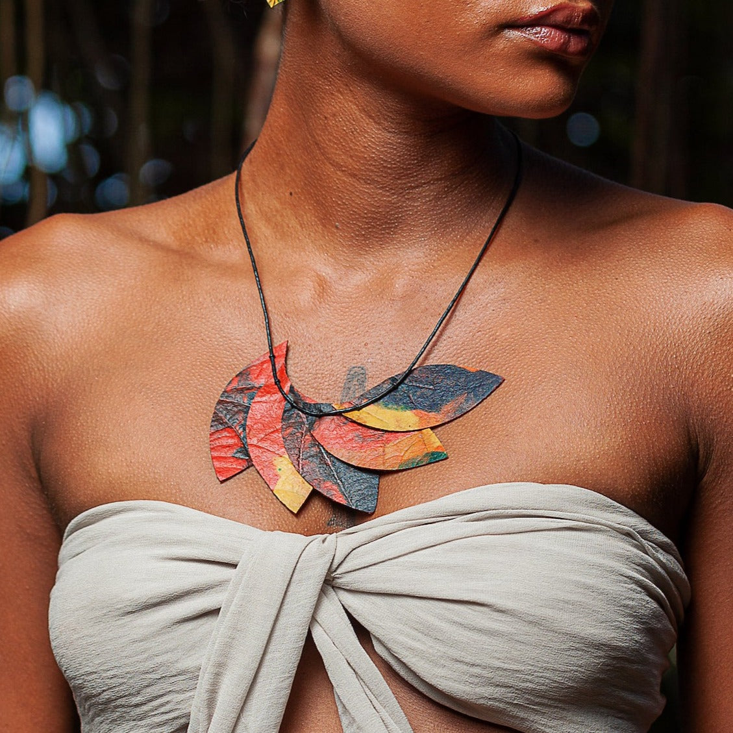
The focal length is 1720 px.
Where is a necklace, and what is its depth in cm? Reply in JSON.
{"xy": [341, 428], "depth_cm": 76.5}
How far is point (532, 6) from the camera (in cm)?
73.0
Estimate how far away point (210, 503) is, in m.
0.763
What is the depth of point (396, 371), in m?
0.778
